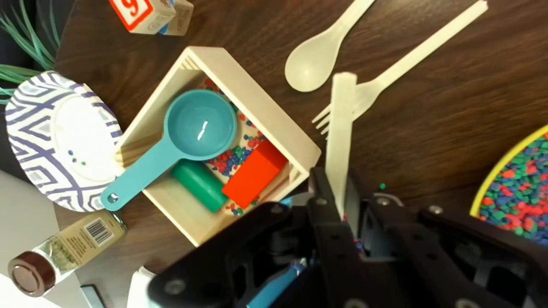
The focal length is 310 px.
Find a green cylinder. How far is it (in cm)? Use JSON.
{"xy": [199, 185], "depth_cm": 30.5}
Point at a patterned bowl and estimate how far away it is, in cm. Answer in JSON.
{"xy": [81, 124], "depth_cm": 35.7}
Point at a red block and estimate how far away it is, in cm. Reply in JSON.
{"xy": [254, 173], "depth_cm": 27.3}
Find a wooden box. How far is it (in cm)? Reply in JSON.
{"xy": [255, 100], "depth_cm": 25.7}
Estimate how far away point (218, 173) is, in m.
0.32
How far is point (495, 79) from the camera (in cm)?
23.7
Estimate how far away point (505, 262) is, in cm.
9.7
